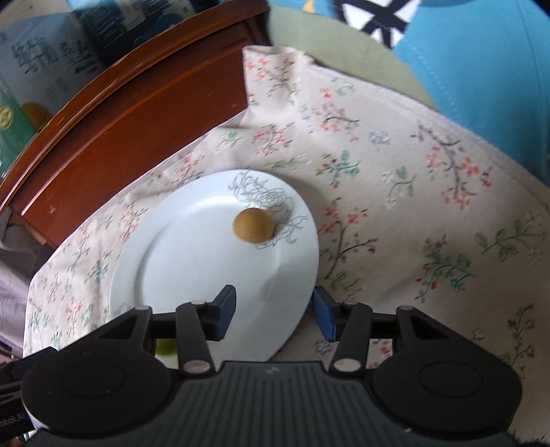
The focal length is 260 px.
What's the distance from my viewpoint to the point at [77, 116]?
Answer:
21.4 cm
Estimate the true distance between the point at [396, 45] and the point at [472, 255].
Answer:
13.0 cm
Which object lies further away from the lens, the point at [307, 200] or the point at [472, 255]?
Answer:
the point at [307, 200]
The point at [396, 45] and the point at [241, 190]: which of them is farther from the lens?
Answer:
the point at [241, 190]
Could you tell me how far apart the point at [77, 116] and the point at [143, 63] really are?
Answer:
10.0 cm
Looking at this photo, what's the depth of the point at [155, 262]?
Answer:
21.5 cm
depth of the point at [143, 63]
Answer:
21.1 cm
